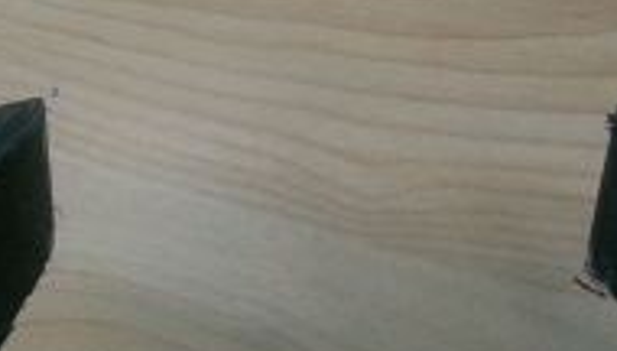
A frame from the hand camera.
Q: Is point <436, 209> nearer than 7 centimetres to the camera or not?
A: No.
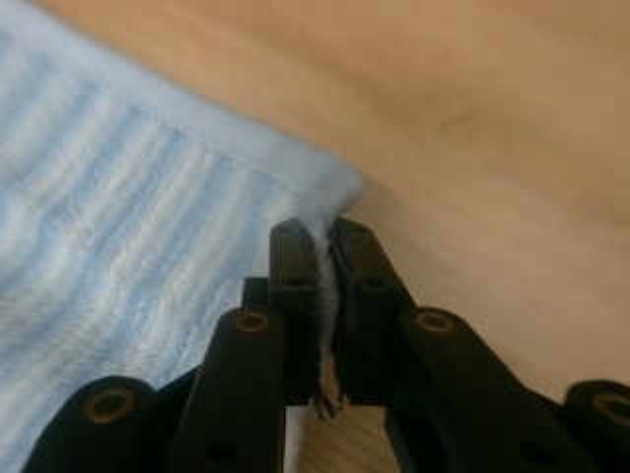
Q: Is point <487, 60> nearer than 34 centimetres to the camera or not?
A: Yes.
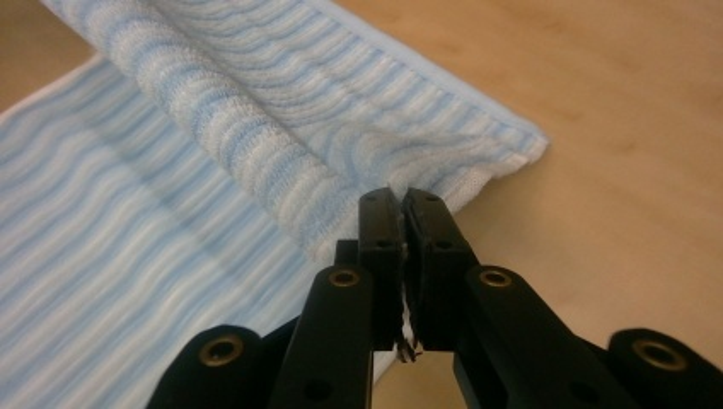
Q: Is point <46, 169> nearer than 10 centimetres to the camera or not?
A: No.
